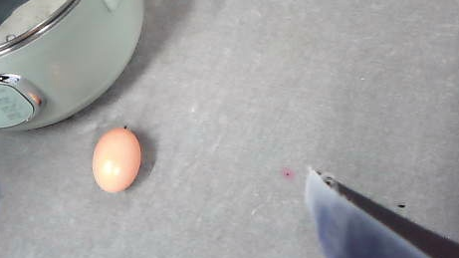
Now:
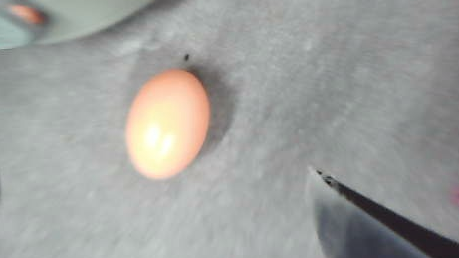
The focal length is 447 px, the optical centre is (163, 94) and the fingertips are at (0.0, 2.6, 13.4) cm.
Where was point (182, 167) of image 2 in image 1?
[129, 186]
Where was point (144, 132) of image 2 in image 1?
[103, 166]
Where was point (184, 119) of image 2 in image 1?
[126, 151]
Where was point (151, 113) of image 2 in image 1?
[106, 153]
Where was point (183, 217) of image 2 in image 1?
[133, 221]
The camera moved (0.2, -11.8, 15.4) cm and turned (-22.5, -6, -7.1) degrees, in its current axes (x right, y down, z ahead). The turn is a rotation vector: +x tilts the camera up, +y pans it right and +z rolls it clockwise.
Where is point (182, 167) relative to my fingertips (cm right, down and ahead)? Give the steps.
In image 1: (129, 186)
Lens distortion: small
With the camera's turn undone = (129, 186) rotated by (22.5, 6, 7.1) degrees = (176, 6)
Disparity in y = 6 − 167 = -161 px
Pixels from centre = 6 − 94 = -88 px
Depth = (focal length × move down − pixels from centre × move ahead) ÷ disparity = (447 × (-11.8) − (-88) × 15.4) ÷ (-161) = (-5274.6 − (-1355.2)) ÷ (-161) = -3919.4 ÷ (-161) = 24.3 cm
Right of the camera = (x − centre x) × depth ÷ focal length = (182 − 163) × 24.3 ÷ 447 = 1.0 cm
Down from the camera = (y − centre y) × depth ÷ focal length = (167 − 94) × 24.3 ÷ 447 = 4.0 cm
From the fingertips = (right, down, depth) − fingertips = (1.0, 4.0, 24.3) − (0.0, 2.6, 13.4) = (1.0, 1.4, 10.9) cm
Between the fingers? no
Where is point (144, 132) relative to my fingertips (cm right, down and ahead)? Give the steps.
In image 1: (103, 166)
Lens distortion: small
With the camera's turn undone = (103, 166) rotated by (22.5, 6, 7.1) degrees = (153, -17)
Disparity in y = -17 − 132 = -149 px
Pixels from centre = -17 − 94 = -111 px
Depth = (focal length × move down − pixels from centre × move ahead) ÷ disparity = (447 × (-11.8) − (-111) × 15.4) ÷ (-149) = (-5274.6 − (-1709.4)) ÷ (-149) = -3565.2 ÷ (-149) = 23.9 cm
Right of the camera = (x − centre x) × depth ÷ focal length = (144 − 163) × 23.9 ÷ 447 = -1.0 cm
Down from the camera = (y − centre y) × depth ÷ focal length = (132 − 94) × 23.9 ÷ 447 = 2.0 cm
From the fingertips = (right, down, depth) − fingertips = (-1.0, 2.0, 23.9) − (0.0, 2.6, 13.4) = (-1.0, -0.6, 10.5) cm
Between the fingers? no
